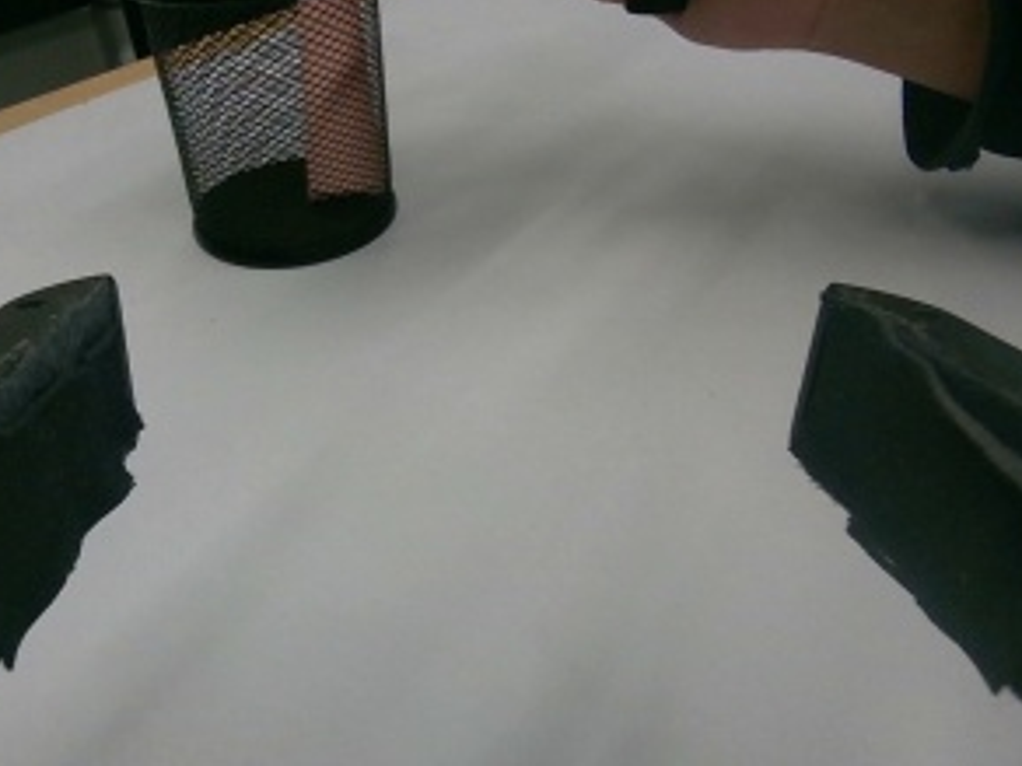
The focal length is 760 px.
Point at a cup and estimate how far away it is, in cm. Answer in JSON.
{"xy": [264, 33], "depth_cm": 23.3}
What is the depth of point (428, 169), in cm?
34.3
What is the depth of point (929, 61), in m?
0.253
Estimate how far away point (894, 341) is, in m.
0.080
